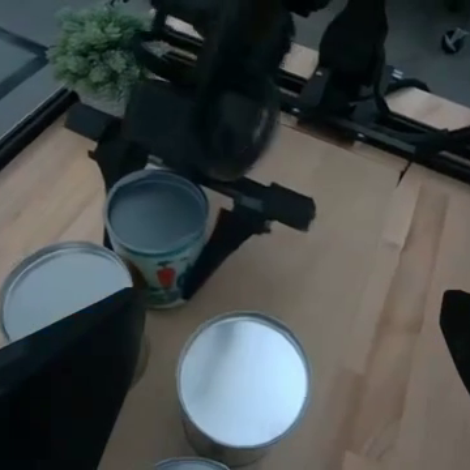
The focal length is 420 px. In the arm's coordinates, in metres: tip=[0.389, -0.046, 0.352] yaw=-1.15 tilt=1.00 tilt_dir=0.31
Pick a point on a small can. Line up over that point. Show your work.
Small can: pixel (157, 203)
Going straight down, the gripper lands at: (244, 422)
Error right in the image ≈ -0.061 m
Error up in the image ≈ 0.136 m
Image right, in the arm's axes = (cos(yaw), sin(yaw)) = (cos(-1.15), sin(-1.15)) = (0.408, -0.913)
Image up, in the arm's axes = (-sin(yaw), cos(yaw)) = (0.913, 0.408)
Move = error right × image right + error up × image up = -0.061 × (0.408, -0.913) + 0.136 × (0.913, 0.408) = (0.099, 0.111) m
New position = tip + move = (0.389, -0.046) + (0.099, 0.111) = (0.488, 0.065) m
Distance to move = √(0.099² + 0.111²) = 0.149 m
Lined up to begin with (within 0.02 m)? 0.149 ≥ 0.02, so no
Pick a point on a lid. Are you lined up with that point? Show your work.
Lid: pixel (72, 273)
Going straight down, the gripper lands at: (244, 422)
Error right in the image ≈ -0.098 m
Error up in the image ≈ 0.073 m
Image right, in the arm's axes = (cos(yaw), sin(yaw)) = (cos(-1.15), sin(-1.15)) = (0.408, -0.913)
Image up, in the arm's axes = (-sin(yaw), cos(yaw)) = (0.913, 0.408)
Move = error right × image right + error up × image up = -0.098 × (0.408, -0.913) + 0.073 × (0.913, 0.408) = (0.027, 0.119) m
New position = tip + move = (0.389, -0.046) + (0.027, 0.119) = (0.416, 0.073) m
Distance to move = √(0.027² + 0.119²) = 0.122 m
Lined up (within 0.02 m)? 0.122 ≥ 0.02, so no
